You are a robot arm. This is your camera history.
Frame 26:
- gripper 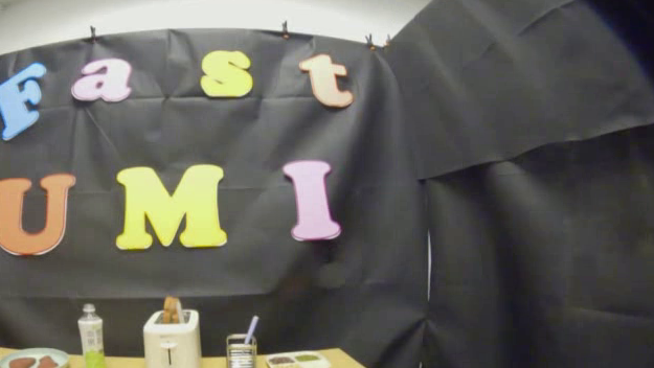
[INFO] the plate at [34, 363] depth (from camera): 0.484 m
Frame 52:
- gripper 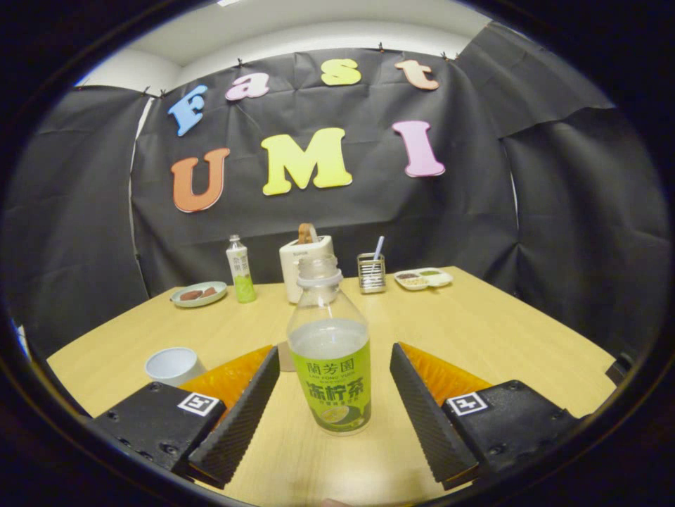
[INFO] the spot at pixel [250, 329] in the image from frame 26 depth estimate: 0.770 m
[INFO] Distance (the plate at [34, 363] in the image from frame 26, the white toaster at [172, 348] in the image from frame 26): 0.426 m
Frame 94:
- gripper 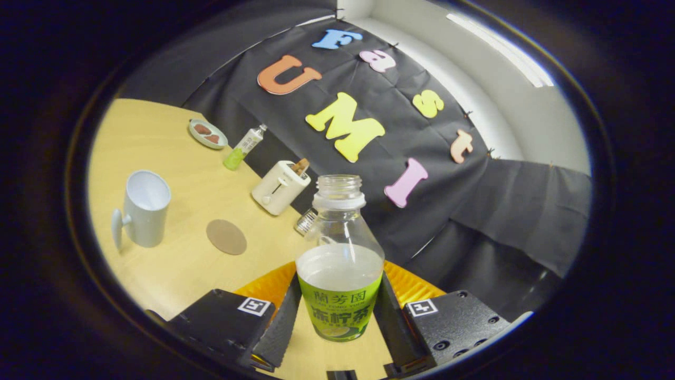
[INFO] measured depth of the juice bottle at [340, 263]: 0.096 m
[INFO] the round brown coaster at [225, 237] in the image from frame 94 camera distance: 0.298 m
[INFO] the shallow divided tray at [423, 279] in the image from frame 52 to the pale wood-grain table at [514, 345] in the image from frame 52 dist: 0.372 m
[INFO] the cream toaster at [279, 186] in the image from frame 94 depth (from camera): 0.493 m
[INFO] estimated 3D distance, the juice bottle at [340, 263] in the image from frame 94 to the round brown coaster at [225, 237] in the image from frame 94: 0.332 m
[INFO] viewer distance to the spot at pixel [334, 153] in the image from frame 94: 0.817 m
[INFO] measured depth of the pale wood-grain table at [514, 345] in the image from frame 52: 0.243 m
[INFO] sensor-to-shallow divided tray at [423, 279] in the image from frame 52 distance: 0.603 m
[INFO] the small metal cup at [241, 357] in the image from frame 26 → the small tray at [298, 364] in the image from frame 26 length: 0.154 m
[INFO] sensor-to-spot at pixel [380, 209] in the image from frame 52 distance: 0.810 m
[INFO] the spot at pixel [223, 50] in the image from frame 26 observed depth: 1.233 m
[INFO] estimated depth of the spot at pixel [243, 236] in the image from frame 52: 0.837 m
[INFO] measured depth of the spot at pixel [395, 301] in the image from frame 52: 0.522 m
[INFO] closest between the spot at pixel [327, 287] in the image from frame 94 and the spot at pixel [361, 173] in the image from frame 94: the spot at pixel [327, 287] in the image from frame 94
